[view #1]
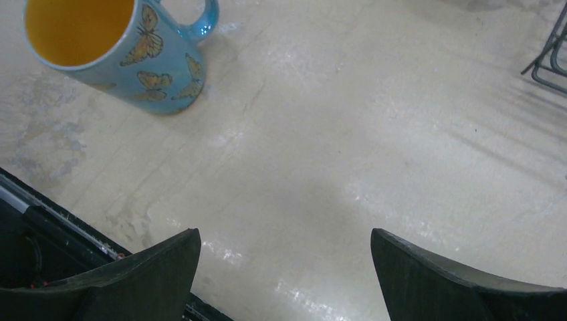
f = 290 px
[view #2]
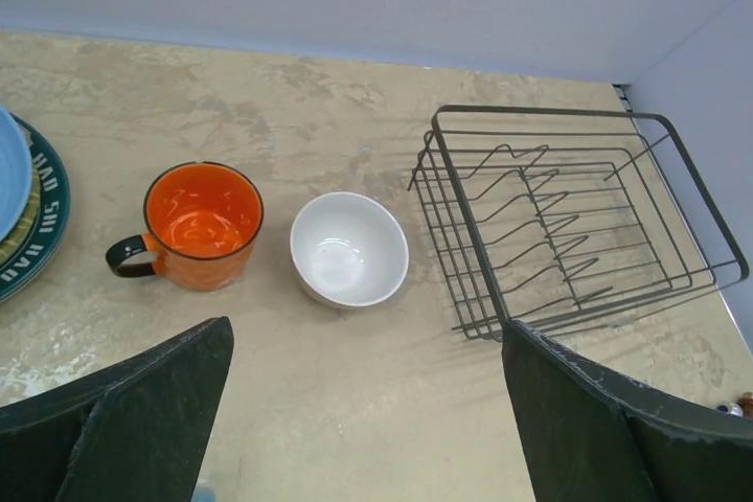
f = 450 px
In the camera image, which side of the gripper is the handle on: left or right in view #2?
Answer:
left
